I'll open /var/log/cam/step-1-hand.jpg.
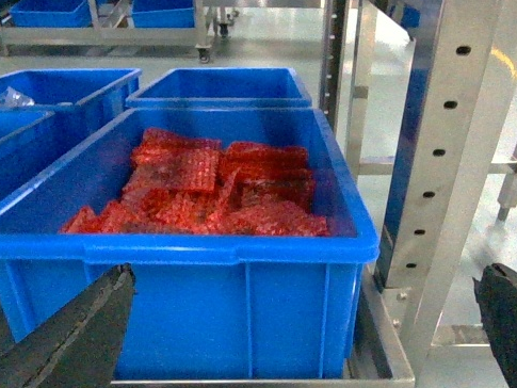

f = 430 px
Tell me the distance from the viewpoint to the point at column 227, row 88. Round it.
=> 1.21 meters
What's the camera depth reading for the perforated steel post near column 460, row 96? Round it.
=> 0.38 meters
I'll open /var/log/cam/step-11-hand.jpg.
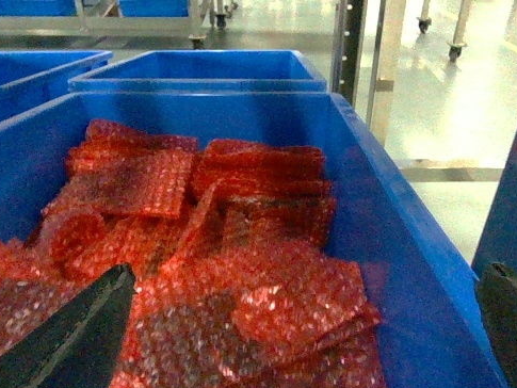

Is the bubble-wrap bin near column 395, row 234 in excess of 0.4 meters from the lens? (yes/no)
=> no
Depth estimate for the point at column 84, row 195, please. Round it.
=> 0.43 meters
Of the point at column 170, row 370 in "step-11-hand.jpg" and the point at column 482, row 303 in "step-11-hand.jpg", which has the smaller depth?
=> the point at column 482, row 303 in "step-11-hand.jpg"
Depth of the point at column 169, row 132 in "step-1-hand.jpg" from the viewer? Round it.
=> 0.77 meters
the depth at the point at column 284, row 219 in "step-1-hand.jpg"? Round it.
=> 0.51 meters
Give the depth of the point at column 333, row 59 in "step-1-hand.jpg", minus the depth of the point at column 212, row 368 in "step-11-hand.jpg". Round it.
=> 0.78 meters
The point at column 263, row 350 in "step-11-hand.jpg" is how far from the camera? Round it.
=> 0.24 meters
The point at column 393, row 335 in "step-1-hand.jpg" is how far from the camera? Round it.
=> 0.47 meters
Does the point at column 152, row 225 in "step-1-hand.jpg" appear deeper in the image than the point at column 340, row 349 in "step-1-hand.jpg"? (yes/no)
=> yes
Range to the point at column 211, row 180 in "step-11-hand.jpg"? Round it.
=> 0.46 meters
